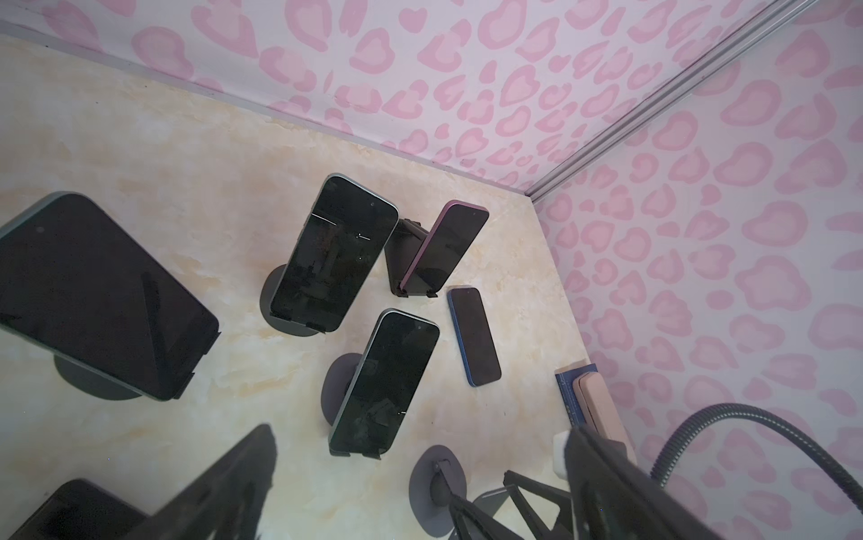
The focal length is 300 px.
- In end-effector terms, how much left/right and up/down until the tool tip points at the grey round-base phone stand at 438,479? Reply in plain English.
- 2.6 cm right and 28.6 cm down, roughly.
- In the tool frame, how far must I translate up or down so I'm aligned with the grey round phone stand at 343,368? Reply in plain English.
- The TCP, moving up or down in the tool frame to center on the grey round phone stand at 343,368, needs to go 17.1 cm down.
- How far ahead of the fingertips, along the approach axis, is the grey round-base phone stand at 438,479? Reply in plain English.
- About 15.8 cm.
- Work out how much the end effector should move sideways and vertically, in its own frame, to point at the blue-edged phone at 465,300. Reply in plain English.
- To line the gripper up with the blue-edged phone at 465,300 in its own frame, it should move 8.2 cm right and 18.3 cm down.
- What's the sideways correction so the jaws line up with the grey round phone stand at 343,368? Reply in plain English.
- For the grey round phone stand at 343,368: 8.8 cm left.
